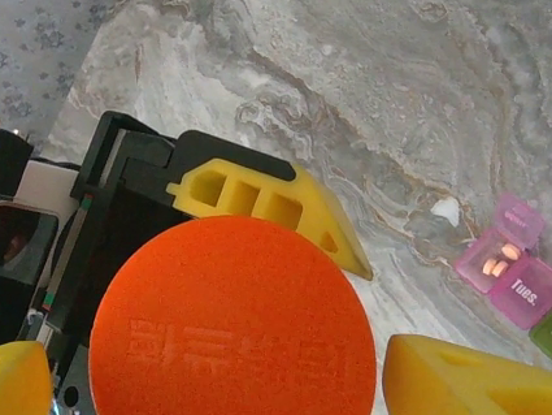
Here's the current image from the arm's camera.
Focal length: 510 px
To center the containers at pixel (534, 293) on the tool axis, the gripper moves 19.7cm to the right and 12.7cm down.
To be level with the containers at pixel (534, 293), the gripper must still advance 17.5cm.
